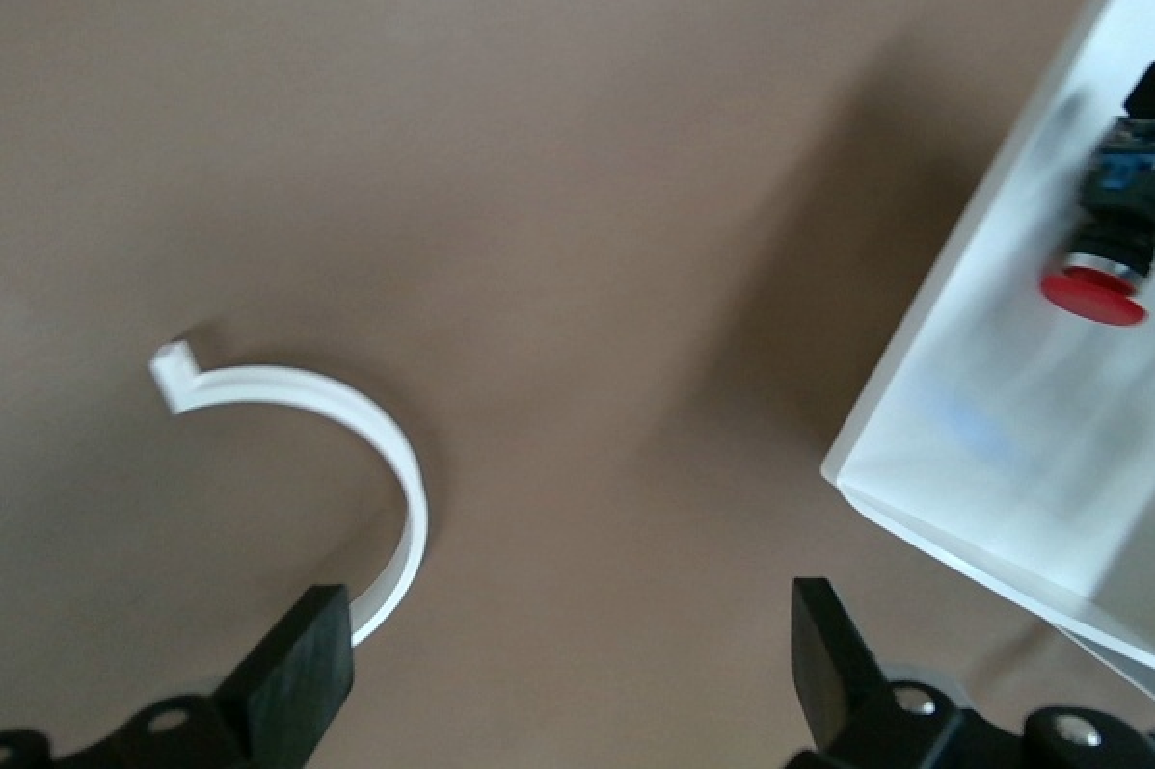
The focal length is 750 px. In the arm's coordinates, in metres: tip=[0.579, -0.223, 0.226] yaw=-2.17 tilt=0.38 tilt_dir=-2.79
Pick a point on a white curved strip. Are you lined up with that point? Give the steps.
White curved strip: pixel (392, 438)
Going straight down, the gripper lands at: (456, 309)
Gap right in the image ~ -0.039 m
Gap up in the image ~ -0.057 m
Image right, in the arm's axes = (cos(yaw), sin(yaw)) = (cos(-2.17), sin(-2.17)) = (-0.564, -0.826)
Image up, in the arm's axes = (-sin(yaw), cos(yaw)) = (0.826, -0.564)
Move = gap right * image right + gap up * image up = -0.039 * (-0.564, -0.826) + (-0.057) * (0.826, -0.564) = (-0.025, 0.064) m
New position = tip + move = (0.579, -0.223) + (-0.025, 0.064) = (0.554, -0.159) m
Distance to move = sqrt((-0.025)**2 + 0.064**2) = 0.069 m
Lined up (within 0.02 m)? 0.069 >= 0.02, so no
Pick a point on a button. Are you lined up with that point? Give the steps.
Button: pixel (1128, 212)
Going straight down, the gripper lands at: (456, 309)
Gap right in the image ~ 0.231 m
Gap up in the image ~ 0.057 m
Image right, in the arm's axes = (cos(yaw), sin(yaw)) = (cos(-2.17), sin(-2.17)) = (-0.564, -0.826)
Image up, in the arm's axes = (-sin(yaw), cos(yaw)) = (0.826, -0.564)
Move = gap right * image right + gap up * image up = 0.231 * (-0.564, -0.826) + 0.057 * (0.826, -0.564) = (-0.083, -0.223) m
New position = tip + move = (0.579, -0.223) + (-0.083, -0.223) = (0.496, -0.446) m
Distance to move = sqrt((-0.083)**2 + (-0.223)**2) = 0.238 m
Lined up (within 0.02 m)? 0.238 >= 0.02, so no
